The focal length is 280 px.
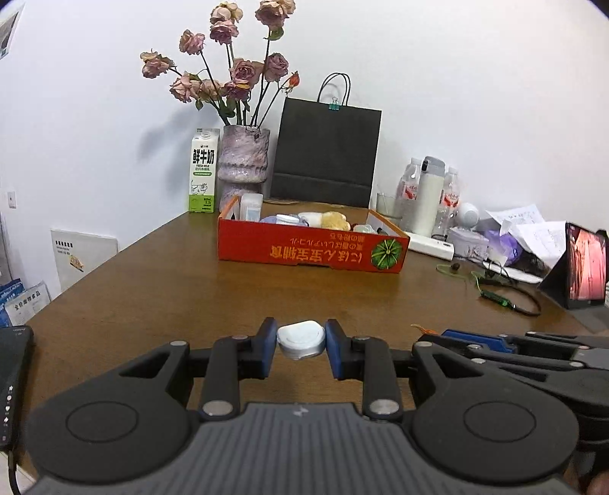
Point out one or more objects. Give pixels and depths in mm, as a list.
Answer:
- small white rounded case (302,340): 129 mm
- brown table (152,289): 349 mm

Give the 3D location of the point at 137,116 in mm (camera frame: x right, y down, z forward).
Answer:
(-553, -467, 756)

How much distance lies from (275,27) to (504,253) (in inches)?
31.12

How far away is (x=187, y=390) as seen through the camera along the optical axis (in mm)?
82

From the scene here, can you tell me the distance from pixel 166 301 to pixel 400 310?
31.6cm

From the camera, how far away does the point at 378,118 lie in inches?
25.23

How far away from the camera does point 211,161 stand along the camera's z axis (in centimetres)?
71.4

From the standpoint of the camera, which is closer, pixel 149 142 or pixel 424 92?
pixel 424 92

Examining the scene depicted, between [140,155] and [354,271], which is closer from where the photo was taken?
[354,271]

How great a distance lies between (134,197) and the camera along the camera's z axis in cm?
85.4

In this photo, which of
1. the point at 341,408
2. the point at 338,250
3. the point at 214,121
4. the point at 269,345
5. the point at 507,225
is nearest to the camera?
the point at 341,408

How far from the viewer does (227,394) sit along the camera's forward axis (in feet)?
0.214

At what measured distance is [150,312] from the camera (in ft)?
0.987

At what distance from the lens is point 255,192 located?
74.6 centimetres

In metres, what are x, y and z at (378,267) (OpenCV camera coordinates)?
(0.137, 0.022, 0.500)

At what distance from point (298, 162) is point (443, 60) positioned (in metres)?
0.593

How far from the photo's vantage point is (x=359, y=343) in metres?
0.103

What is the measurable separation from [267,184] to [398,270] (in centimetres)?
44.4
